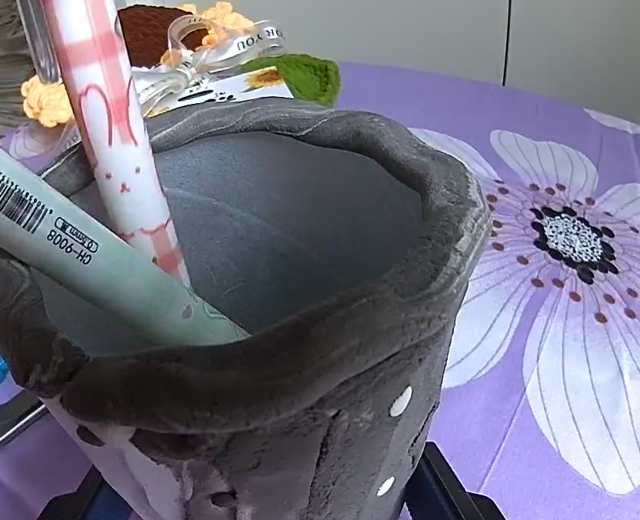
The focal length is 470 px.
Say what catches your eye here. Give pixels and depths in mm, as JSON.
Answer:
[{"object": "pink checked pen", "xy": [115, 122], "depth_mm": 66}, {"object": "pale green marker", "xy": [77, 245], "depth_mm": 62}, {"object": "dark clay cup", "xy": [277, 415], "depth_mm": 40}]

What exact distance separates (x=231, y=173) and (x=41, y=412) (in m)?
0.122

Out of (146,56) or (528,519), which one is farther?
(146,56)

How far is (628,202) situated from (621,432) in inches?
6.45

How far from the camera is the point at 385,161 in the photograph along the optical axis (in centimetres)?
7.6

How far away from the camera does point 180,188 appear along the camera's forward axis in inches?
3.43

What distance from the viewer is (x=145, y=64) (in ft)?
1.051

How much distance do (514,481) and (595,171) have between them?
0.739 feet

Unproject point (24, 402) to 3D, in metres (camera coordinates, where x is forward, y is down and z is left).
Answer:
(0.143, 0.050, 0.107)

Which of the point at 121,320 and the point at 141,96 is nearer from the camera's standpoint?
the point at 121,320

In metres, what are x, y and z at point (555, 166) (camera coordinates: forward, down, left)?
(0.269, -0.062, -0.147)

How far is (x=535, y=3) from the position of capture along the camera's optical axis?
47.8 cm

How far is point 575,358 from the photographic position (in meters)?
0.159

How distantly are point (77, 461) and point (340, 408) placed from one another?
128 mm

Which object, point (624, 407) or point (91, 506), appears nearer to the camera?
point (91, 506)

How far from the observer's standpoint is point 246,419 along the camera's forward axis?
0.130 ft

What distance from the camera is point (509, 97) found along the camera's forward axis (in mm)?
361

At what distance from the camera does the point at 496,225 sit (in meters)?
0.223
